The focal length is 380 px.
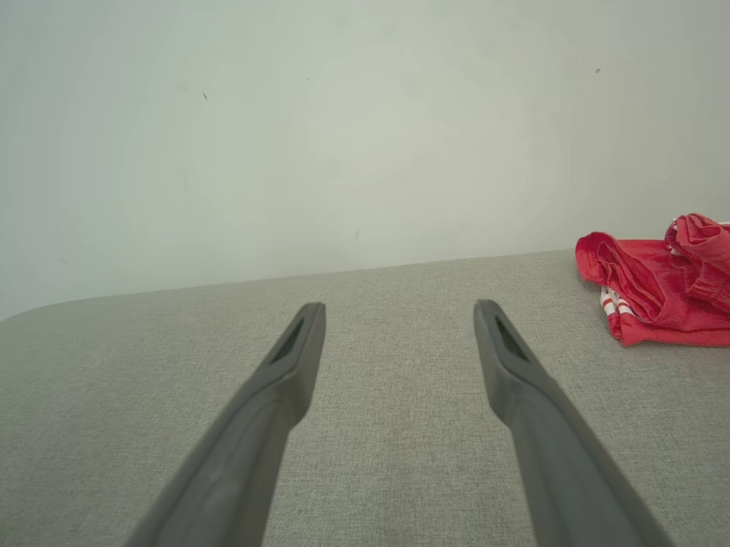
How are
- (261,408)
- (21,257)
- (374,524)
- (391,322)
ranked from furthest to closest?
(21,257) > (391,322) > (374,524) > (261,408)

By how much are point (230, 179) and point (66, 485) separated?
497 millimetres

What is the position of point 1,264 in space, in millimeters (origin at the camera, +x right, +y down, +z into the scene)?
(-723, -17, 809)

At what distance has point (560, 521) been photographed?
53 millimetres

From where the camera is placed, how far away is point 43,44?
628mm

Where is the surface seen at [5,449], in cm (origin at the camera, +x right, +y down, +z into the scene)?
(-28.1, 13.8, 30.3)

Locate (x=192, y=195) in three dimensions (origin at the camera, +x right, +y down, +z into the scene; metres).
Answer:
(-0.290, -0.130, 0.681)

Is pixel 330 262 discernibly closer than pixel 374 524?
No

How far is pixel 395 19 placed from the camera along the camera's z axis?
52.8 centimetres

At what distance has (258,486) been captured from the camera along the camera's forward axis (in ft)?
0.22

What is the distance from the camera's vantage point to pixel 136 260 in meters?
0.75

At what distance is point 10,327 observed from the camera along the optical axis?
55.6 centimetres

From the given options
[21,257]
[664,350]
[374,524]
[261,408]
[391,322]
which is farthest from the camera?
[21,257]

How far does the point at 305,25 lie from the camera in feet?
1.81

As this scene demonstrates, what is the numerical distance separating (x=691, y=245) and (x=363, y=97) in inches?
18.42

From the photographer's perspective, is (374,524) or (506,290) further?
(506,290)

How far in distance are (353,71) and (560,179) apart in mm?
349

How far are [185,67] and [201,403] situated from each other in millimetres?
523

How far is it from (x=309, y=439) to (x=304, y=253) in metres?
0.47

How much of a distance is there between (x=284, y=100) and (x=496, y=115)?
1.040 feet

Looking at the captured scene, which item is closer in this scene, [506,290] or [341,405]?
[341,405]

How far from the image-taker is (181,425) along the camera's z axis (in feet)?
0.93

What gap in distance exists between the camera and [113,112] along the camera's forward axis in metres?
0.65
